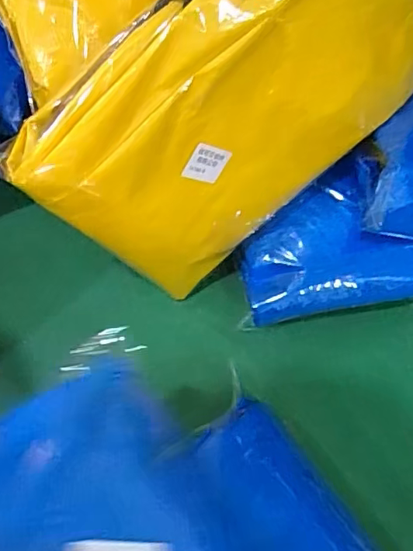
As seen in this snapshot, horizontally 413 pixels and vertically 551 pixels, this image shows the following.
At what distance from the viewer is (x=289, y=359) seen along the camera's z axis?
1.742 ft

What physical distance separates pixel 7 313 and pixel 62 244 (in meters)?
0.10

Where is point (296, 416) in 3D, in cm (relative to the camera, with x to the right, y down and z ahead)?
(8.1, 12.8, 51.1)

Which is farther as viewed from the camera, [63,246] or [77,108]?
[63,246]

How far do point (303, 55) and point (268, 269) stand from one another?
206 mm

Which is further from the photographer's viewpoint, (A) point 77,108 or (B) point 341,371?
(B) point 341,371

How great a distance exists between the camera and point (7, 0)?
0.42 metres

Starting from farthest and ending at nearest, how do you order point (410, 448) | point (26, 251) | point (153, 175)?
point (26, 251) > point (410, 448) > point (153, 175)

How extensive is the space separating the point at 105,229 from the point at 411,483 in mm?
337

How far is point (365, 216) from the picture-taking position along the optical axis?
0.48 metres

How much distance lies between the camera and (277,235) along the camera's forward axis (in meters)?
0.53

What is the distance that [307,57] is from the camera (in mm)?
391

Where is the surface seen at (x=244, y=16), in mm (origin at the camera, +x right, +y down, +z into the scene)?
(25, -171, 342)

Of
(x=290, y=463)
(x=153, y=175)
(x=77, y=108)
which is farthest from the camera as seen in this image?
(x=290, y=463)

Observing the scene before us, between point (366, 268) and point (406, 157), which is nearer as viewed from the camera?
point (406, 157)

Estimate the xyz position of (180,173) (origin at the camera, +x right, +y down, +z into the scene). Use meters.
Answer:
(-0.020, -0.079, 0.407)

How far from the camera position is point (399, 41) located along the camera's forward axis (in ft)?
1.43

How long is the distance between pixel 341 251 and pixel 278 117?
0.16 metres

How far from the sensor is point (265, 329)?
537mm

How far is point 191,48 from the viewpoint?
1.100 feet

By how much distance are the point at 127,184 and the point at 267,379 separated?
0.24 m

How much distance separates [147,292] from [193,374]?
9.6 cm

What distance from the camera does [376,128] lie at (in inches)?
19.52
